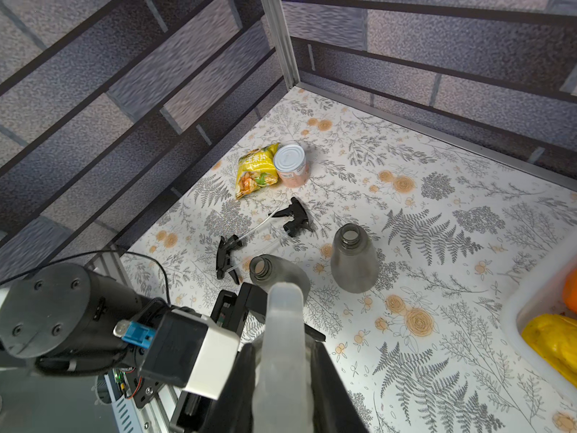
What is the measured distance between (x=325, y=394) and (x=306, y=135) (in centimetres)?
63.9

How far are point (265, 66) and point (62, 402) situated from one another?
0.92 meters

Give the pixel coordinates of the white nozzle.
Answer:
[281, 337]

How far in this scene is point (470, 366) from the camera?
1.149ft

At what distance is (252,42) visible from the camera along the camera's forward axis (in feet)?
2.20

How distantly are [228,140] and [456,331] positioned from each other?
71.3cm

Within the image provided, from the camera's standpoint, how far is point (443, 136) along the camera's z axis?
54.9 centimetres

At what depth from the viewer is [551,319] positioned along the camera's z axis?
0.30m

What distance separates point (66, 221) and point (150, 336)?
2.051 ft

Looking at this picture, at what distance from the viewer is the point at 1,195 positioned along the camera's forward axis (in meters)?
0.46

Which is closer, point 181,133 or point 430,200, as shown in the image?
point 430,200

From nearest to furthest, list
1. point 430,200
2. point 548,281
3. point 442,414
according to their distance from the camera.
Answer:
point 548,281, point 442,414, point 430,200

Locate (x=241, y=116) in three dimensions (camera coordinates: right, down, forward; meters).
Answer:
(-0.148, -0.295, 0.762)

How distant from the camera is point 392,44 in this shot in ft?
1.69

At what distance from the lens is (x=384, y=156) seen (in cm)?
55.4

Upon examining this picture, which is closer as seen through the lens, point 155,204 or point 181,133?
point 181,133

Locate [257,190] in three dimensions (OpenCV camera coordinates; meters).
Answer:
(-0.079, -0.061, 0.610)

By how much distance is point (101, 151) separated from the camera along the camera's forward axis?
544mm
